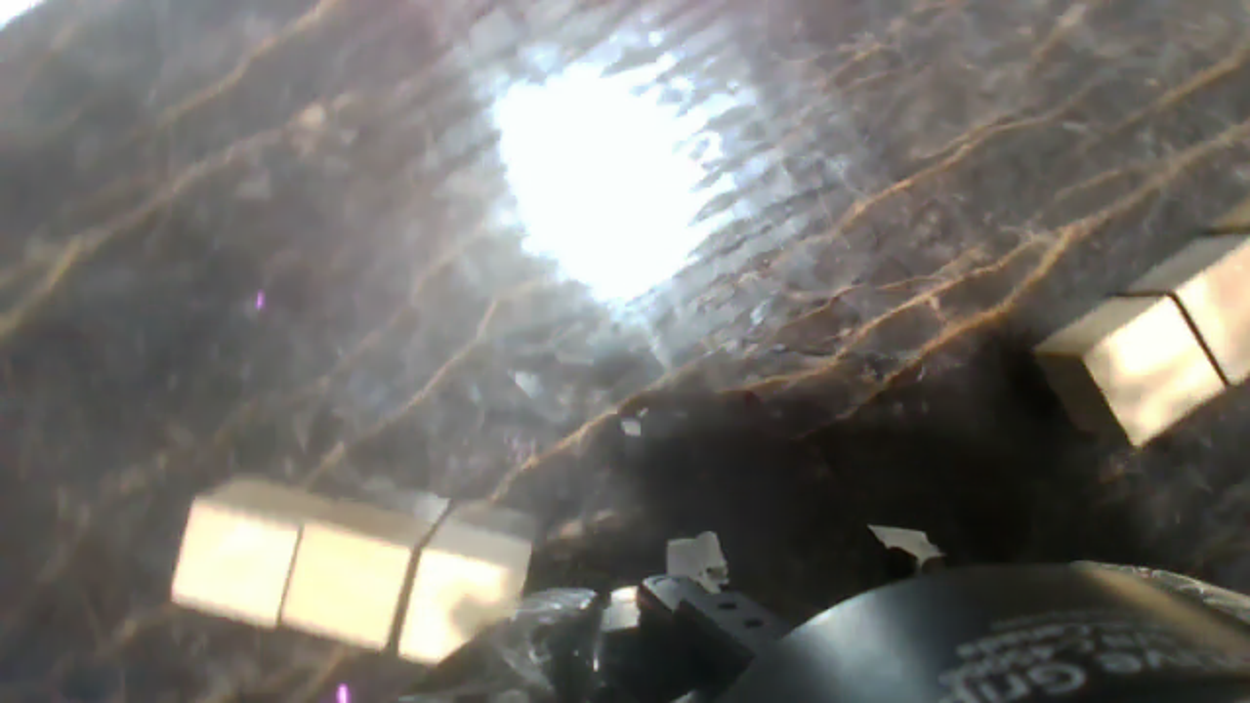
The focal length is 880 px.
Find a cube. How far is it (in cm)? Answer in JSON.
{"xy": [1125, 364], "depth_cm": 24.1}
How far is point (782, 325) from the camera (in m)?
0.269
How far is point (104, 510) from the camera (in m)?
0.269
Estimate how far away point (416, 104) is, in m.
0.263
